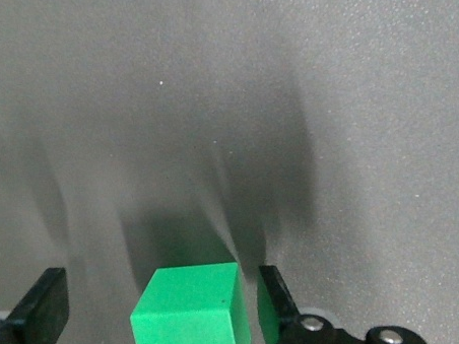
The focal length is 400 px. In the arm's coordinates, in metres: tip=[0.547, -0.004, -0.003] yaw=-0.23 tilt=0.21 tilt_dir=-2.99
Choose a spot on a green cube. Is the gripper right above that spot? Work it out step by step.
Green cube: at (190, 329)
Going straight down, the gripper lands at: (163, 298)
Offset right in the picture ≈ 0.019 m
Offset up in the picture ≈ 0.014 m, ignoring height (the point only appears below the landing spot because of the viewpoint)
Picture right, in the arm's axes = (cos(yaw), sin(yaw)) = (cos(-0.23), sin(-0.23)) = (0.974, -0.228)
Picture up, in the arm's axes = (-sin(yaw), cos(yaw)) = (0.228, 0.974)
Move = offset right * picture right + offset up * picture up = 0.019 * (0.974, -0.228) + 0.014 * (0.228, 0.974) = (0.022, 0.009) m
Target = tip + move = (0.547, -0.004) + (0.022, 0.009) = (0.569, 0.005) m
Distance to move = sqrt(0.022^2 + 0.009^2) = 0.024 m
Lined up (within 0.02 m)? 0.024 >= 0.02, so no
